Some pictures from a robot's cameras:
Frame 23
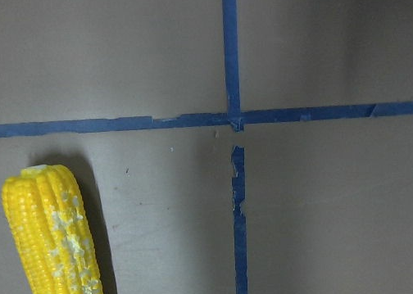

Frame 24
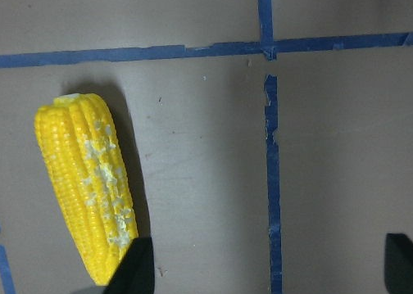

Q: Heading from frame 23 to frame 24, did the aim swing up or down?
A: down
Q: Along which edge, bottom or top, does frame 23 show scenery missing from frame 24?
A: top
